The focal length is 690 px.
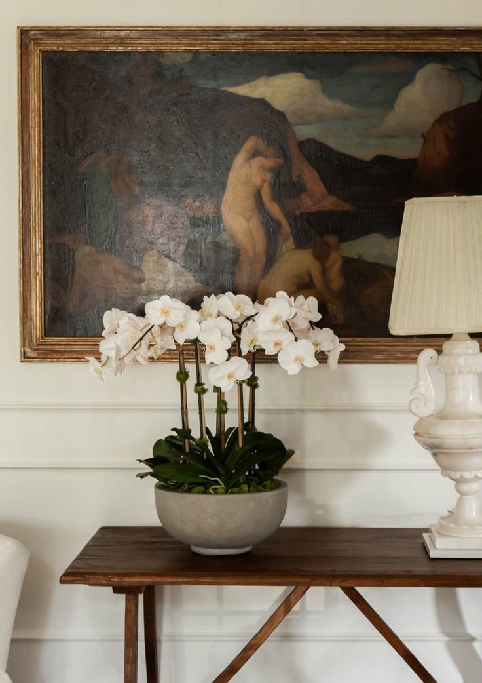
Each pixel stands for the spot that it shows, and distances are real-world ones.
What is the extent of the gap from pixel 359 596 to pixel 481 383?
2.59 ft

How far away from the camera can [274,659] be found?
90.4 inches

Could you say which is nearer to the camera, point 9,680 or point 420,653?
point 9,680

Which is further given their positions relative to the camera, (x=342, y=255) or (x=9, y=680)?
(x=342, y=255)

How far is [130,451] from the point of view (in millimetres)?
2305

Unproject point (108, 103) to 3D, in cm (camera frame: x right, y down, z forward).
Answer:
(-44, -78, 228)

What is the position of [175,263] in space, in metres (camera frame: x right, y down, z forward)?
(-0.22, -0.25, 2.27)

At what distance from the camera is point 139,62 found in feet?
7.46

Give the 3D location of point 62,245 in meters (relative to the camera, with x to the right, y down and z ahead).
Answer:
(-0.59, -0.31, 2.27)

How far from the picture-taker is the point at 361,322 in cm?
227

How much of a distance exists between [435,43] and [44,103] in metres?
1.29

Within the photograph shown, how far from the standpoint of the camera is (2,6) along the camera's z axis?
89.9 inches

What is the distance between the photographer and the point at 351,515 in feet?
7.52

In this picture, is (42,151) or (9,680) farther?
(42,151)

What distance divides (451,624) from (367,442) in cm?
66

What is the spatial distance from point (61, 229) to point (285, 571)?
1285 millimetres

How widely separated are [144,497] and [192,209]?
3.17ft

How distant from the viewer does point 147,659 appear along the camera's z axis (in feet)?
7.20

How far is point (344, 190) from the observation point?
2268 millimetres

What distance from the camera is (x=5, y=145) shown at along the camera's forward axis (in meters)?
2.29

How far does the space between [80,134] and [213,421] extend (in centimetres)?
104
